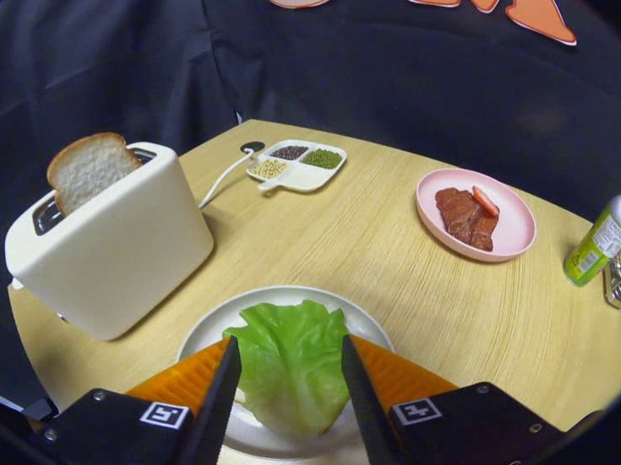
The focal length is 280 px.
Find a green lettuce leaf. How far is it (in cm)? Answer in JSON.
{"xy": [292, 384], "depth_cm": 20.0}
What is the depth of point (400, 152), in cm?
50.9
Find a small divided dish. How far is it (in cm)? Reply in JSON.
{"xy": [303, 177], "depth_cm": 45.0}
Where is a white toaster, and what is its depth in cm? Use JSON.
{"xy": [100, 260], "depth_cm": 20.7}
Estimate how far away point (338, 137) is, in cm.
58.5
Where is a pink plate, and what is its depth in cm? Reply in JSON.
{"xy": [514, 232], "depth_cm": 31.3}
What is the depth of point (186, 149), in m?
0.97
